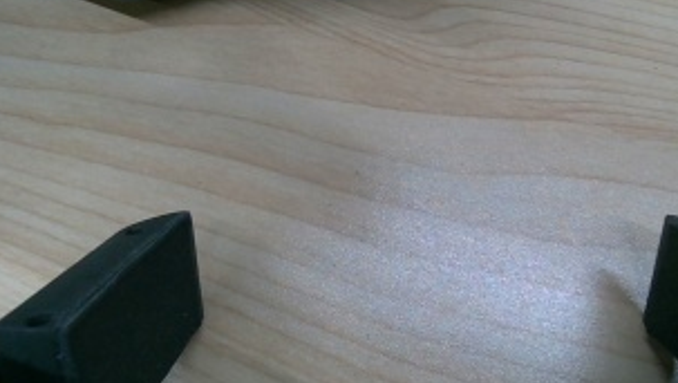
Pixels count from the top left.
The scene depth at the spot at pixel (229, 54) is 9.3 centimeters.
The scene depth at the spot at pixel (471, 290) is 6.9 centimeters.
The scene depth at the spot at pixel (578, 99) is 8.4 centimeters.
The scene depth at the spot at pixel (258, 283) is 7.1 centimeters.
The scene depth at the spot at pixel (547, 166) is 7.8 centimeters.
